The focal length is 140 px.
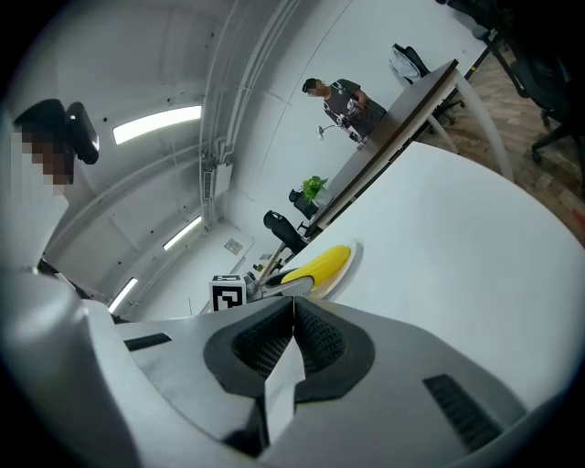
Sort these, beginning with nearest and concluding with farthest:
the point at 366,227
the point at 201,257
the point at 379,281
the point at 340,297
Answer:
the point at 379,281 → the point at 340,297 → the point at 366,227 → the point at 201,257

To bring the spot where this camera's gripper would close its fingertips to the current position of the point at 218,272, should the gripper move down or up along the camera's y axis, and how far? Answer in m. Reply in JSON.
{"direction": "down", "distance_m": 1.332}

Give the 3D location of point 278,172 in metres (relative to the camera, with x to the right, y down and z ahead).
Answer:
(-0.336, -1.414, 3.119)

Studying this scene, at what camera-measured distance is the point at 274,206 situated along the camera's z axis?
12.667 feet

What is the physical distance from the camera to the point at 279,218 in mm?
1701

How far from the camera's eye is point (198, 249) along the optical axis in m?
4.205

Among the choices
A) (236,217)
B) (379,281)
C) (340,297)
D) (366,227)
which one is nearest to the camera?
(379,281)

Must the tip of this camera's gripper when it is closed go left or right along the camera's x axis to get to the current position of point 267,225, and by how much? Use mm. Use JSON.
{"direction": "left", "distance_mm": 284}

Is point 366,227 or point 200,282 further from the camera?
point 200,282

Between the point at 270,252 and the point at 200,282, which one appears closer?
the point at 200,282

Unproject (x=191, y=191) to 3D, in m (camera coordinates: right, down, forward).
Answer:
(-2.784, -1.112, 3.239)

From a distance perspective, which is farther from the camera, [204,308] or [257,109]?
[204,308]

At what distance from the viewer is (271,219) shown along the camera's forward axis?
1.632 meters

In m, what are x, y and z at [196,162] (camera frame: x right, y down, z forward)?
(-2.173, -1.570, 2.553)

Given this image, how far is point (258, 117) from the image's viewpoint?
2381 mm

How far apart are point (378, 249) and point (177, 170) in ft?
11.368

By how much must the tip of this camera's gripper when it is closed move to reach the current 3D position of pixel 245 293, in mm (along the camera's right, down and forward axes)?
(-72, 51, 107)

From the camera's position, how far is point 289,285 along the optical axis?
0.798 feet

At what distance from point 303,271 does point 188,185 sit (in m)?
4.062

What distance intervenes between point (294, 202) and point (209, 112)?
260.2 centimetres

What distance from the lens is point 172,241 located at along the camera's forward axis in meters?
2.713

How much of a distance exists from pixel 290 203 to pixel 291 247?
7.220 ft

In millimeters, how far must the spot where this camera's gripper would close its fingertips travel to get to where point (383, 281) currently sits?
144

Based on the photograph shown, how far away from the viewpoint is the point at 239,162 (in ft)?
10.866

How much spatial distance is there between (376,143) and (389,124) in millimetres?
159

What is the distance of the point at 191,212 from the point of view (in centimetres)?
346.5

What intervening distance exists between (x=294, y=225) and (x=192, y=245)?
3.574 m
